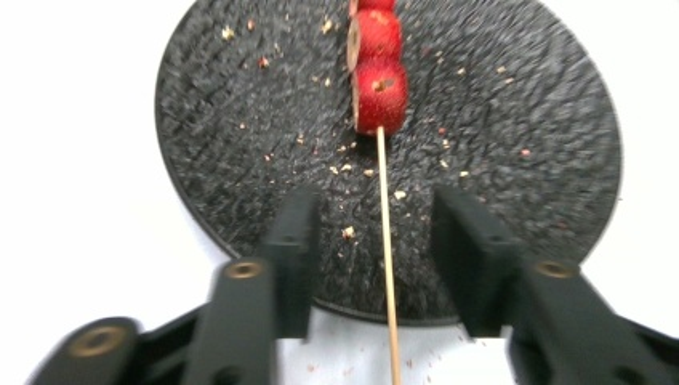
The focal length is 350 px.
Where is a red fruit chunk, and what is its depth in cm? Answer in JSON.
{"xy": [378, 77], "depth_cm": 13.4}
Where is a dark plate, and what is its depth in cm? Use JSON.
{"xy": [508, 87], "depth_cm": 17.7}
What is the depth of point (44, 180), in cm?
14.5
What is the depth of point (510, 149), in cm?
16.2
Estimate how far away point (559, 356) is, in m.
0.053
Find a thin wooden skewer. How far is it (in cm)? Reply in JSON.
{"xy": [380, 129], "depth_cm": 14.3}
